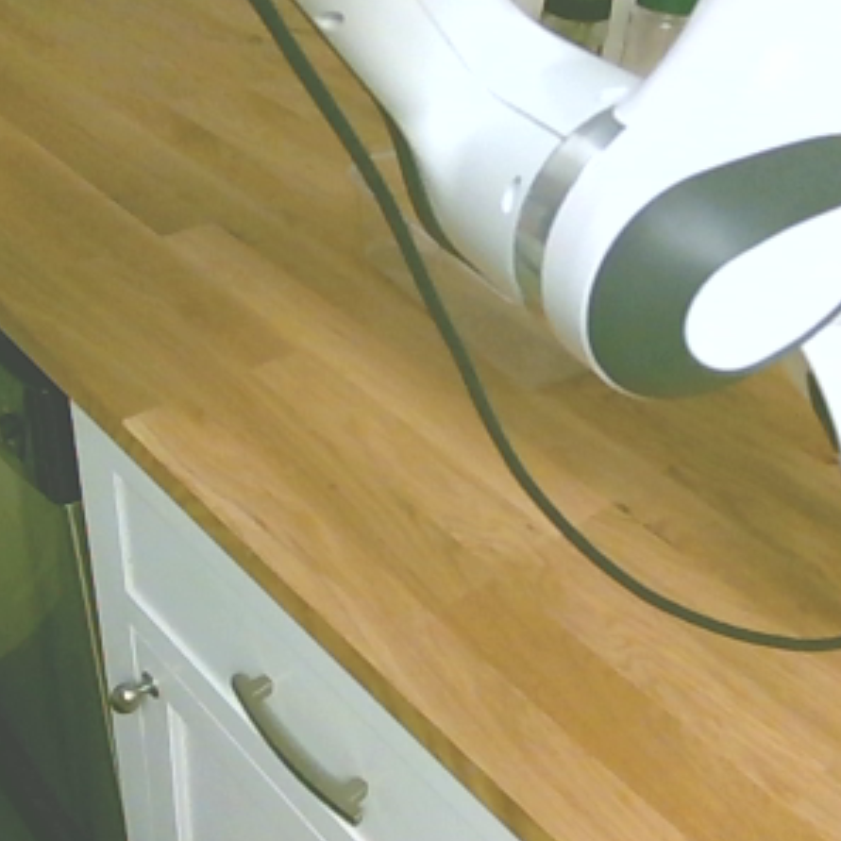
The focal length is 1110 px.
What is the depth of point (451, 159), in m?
0.423
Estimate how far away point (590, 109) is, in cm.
38.1
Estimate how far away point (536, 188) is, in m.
0.376
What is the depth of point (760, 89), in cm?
34.2
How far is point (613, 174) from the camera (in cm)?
35.0
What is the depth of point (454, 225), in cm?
43.5
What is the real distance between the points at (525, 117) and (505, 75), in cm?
2.9
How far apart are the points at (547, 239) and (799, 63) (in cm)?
9.4
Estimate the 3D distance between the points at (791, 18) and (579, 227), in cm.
8.9
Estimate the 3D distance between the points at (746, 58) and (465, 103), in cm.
11.4
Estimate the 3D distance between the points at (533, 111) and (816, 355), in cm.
14.1
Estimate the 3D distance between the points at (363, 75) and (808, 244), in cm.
17.0
